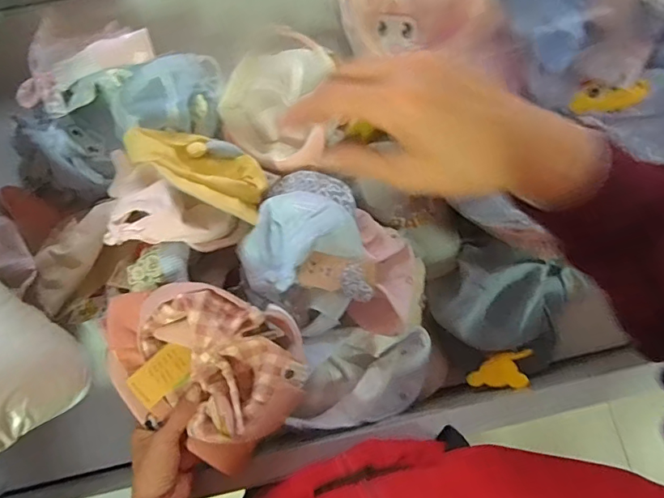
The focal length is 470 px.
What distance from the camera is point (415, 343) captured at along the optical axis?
57.5 cm

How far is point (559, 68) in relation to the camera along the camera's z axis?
0.426 m

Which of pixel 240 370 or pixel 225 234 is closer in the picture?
pixel 240 370

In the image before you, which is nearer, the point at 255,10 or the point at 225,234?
the point at 225,234

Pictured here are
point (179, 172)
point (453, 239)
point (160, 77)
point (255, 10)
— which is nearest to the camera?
point (179, 172)

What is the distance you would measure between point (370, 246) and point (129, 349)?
0.292m

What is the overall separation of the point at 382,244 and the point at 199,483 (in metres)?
0.326

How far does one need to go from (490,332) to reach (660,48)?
0.341 m

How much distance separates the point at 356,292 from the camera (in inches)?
20.17

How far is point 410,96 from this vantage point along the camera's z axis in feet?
0.783

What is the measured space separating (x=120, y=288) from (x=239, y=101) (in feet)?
0.965

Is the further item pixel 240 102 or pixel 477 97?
pixel 240 102

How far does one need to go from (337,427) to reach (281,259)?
200 millimetres

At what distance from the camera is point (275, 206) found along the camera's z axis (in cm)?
55.6

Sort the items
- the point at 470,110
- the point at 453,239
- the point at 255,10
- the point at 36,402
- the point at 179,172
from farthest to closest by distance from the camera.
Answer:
the point at 255,10 → the point at 453,239 → the point at 179,172 → the point at 36,402 → the point at 470,110

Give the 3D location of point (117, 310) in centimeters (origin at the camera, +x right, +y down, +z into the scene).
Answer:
(-21.9, 6.3, 45.7)

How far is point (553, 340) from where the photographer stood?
0.642 m

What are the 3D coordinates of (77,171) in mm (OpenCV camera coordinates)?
(-342, -104, 601)

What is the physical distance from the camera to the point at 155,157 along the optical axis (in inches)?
20.21

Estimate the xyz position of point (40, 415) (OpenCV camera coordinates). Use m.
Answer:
(-0.276, 0.158, 0.419)

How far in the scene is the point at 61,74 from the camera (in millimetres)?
622

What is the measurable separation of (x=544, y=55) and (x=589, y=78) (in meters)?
0.042

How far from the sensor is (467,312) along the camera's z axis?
0.603 m
